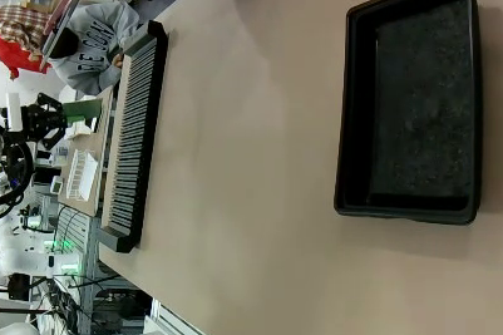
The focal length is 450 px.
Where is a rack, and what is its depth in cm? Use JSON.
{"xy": [132, 131], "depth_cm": 96.6}
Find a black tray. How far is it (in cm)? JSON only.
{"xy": [410, 93], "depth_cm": 32.2}
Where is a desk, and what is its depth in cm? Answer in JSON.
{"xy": [272, 232], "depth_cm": 50.7}
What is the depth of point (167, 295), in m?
0.76
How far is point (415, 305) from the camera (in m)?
0.32
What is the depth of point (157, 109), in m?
0.89
